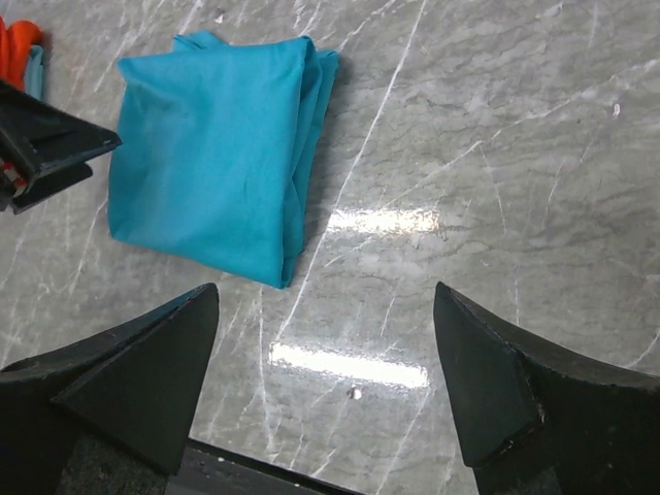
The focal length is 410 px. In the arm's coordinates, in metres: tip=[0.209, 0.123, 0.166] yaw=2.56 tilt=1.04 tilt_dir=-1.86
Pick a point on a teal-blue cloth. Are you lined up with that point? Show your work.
Teal-blue cloth: pixel (221, 119)
Where the gripper would land if it went straight down: (431, 290)
Offset right in the image ≈ -0.165 m
Offset up in the image ≈ 0.144 m
Image right, in the arm's axes = (cos(yaw), sin(yaw)) = (cos(2.56), sin(2.56)) = (-0.836, 0.549)
Image up, in the arm's axes = (-sin(yaw), cos(yaw)) = (-0.549, -0.836)
Move = offset right · image right + offset up · image up = -0.165 · (-0.836, 0.549) + 0.144 · (-0.549, -0.836) = (0.059, -0.211) m
Goal = tip + move = (0.209, 0.123) + (0.059, -0.211) = (0.268, -0.088) m
Distance to move = √(0.059² + (-0.211)²) = 0.219 m
Lined up (within 0.02 m)? 0.219 ≥ 0.02, so no
